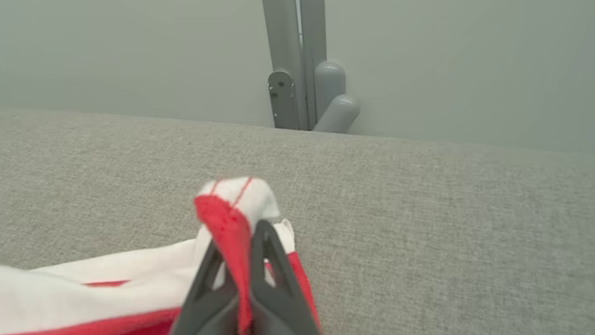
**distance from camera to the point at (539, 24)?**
About 47.5 cm

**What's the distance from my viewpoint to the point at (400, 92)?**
About 57.3 cm

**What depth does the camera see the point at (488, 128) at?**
About 57.2 cm

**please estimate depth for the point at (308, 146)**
About 27.5 cm

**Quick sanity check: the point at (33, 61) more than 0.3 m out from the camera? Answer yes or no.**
Yes

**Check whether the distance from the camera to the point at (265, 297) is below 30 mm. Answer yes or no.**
No

